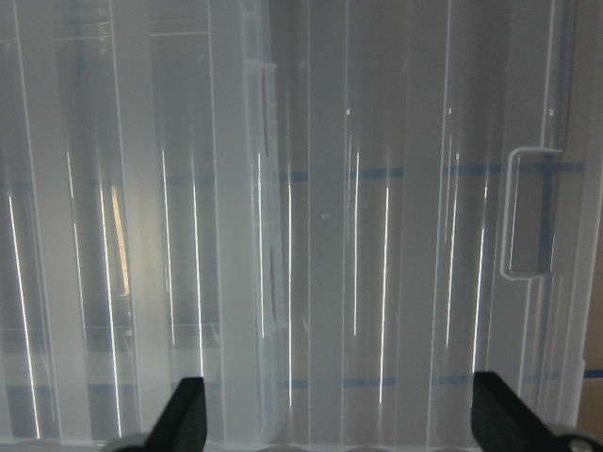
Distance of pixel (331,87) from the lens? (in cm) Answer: 28.9
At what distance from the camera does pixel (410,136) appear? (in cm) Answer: 29.4
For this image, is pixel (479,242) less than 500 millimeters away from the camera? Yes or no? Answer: yes
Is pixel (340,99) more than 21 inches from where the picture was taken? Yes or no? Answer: no
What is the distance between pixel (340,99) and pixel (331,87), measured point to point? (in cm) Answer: 1.0
